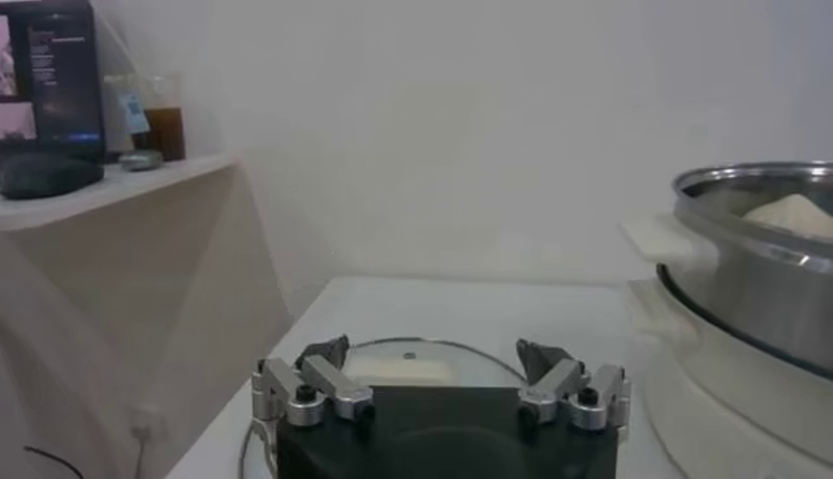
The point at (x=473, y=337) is 0 in above the tabletop.
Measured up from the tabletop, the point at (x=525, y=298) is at 0 in.
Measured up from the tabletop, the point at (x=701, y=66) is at 12 in.
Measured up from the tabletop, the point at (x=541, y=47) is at 13 in.
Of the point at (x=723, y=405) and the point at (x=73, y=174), the point at (x=723, y=405) is lower.
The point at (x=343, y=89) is 12 in above the tabletop.
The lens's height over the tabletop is 13 in.
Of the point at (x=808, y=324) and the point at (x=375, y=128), the point at (x=375, y=128) is higher.
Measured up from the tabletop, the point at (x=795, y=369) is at 6 in.
